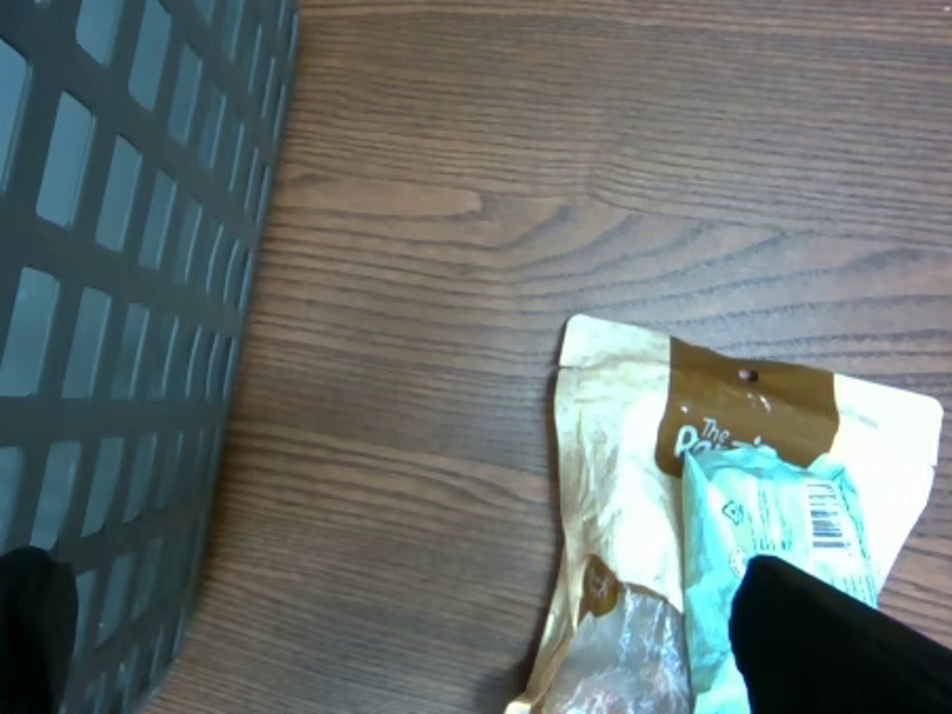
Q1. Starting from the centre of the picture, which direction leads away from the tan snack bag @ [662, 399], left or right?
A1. left

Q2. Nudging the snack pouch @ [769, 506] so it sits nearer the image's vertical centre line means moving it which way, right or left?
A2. left

